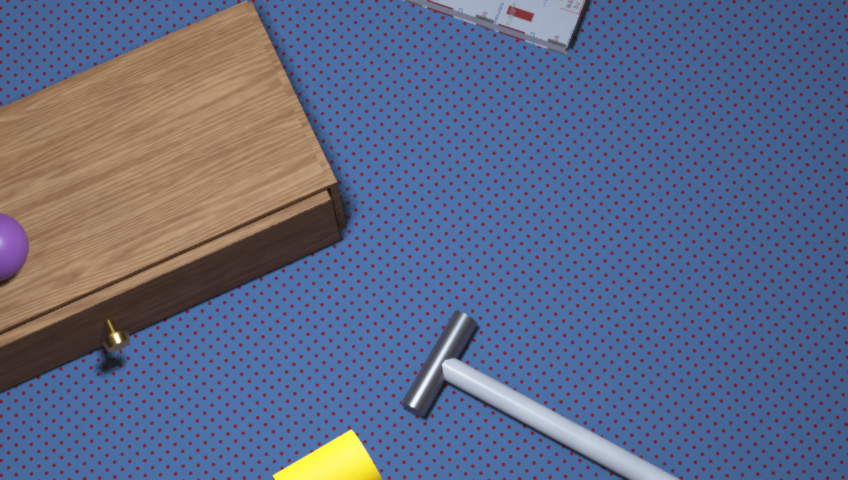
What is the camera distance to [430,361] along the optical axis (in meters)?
2.84

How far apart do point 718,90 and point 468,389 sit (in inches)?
16.38

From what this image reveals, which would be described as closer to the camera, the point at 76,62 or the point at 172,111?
the point at 172,111

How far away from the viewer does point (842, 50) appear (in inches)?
115.89

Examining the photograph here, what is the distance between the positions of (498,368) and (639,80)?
0.34 metres

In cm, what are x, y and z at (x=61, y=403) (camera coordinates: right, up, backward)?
(-36.8, -16.6, -286.2)

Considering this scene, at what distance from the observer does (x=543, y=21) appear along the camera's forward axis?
115.77 inches

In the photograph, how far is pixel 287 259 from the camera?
2.88 metres

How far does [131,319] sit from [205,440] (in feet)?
0.47

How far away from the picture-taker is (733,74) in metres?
2.94

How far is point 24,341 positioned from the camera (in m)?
2.75

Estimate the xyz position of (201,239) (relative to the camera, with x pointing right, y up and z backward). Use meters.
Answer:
(-0.217, 0.000, -2.747)

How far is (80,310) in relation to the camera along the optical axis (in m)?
2.74

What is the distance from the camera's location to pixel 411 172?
9.583ft

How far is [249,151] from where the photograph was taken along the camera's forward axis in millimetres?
2771

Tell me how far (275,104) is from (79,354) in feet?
1.09

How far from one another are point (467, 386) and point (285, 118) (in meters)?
0.33

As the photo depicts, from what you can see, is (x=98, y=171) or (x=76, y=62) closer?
(x=98, y=171)

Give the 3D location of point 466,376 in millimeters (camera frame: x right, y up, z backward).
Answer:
(43, -137, -2829)

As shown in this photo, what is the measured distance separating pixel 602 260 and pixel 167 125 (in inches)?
18.42
